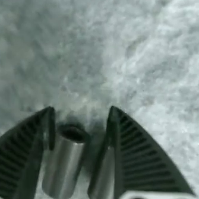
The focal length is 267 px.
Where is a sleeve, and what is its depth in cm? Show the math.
Pixel: (65, 163)
Endpoints: (48, 155), (81, 167)
Span in pixels = sqrt((81 - 48)^2 + (167 - 155)^2) = 35 px
Actual span ≈ 1.8 cm
Depth = focal length * actual span / span in pixels = 267 * 1.8 / 35 = 13.7 cm
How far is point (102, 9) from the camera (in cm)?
13.0
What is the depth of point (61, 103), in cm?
14.3
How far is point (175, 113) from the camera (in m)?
0.134
